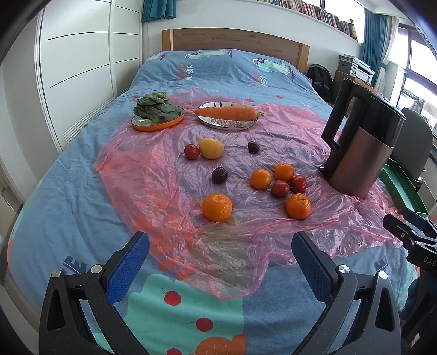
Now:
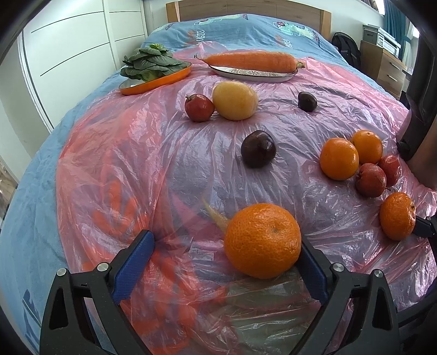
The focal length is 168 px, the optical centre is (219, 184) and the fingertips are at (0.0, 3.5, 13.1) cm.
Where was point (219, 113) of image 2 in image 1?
[202, 155]
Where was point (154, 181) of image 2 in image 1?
[173, 186]
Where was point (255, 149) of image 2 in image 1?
[217, 175]
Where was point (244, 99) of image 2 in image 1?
[215, 149]
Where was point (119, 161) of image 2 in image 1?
[154, 176]
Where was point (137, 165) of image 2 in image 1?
[164, 179]
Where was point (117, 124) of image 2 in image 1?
[147, 157]
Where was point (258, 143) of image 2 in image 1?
[219, 173]
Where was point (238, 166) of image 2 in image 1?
[209, 182]
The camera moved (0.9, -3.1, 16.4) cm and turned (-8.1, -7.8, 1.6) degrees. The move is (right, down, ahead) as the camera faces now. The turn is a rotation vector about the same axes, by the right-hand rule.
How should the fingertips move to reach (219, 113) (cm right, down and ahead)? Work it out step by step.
Match in image 1: (202, 155)
Lens distortion: too large to triangulate
Depth ~ 17.7 cm
Right of the camera ~ 0.1 cm
Down from the camera ~ -8.0 cm
Offset = (right, down, depth) - fingertips = (0.1, -8.0, 17.7) - (0.0, 3.5, 13.1) = (0.1, -11.5, 4.6) cm
Is that point where the fingertips would close? no
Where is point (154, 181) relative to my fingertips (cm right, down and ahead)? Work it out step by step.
Match in image 1: (173, 186)
Lens distortion: small
Corrected for the turn = (173, 186) rotated by (8.1, 7.8, -1.6) degrees = (196, 163)
Disparity in x = 196 - 154 = 42 px
Pixels from centre = 196 - 219 = -23 px
Depth = (focal length * move right - pixels from centre * move ahead) / disparity = (168 * 0.9 - (-23) * 16.4) / 42 = (151.2 - (-377.2)) / 42 = 528.4 / 42 = 12.6 cm
Right of the camera ~ -5.1 cm
Down from the camera ~ -0.2 cm
Offset = (right, down, depth) - fingertips = (-5.1, -0.2, 12.6) - (0.0, 3.5, 13.1) = (-5.1, -3.7, -0.5) cm
Is that point where the fingertips would close? no
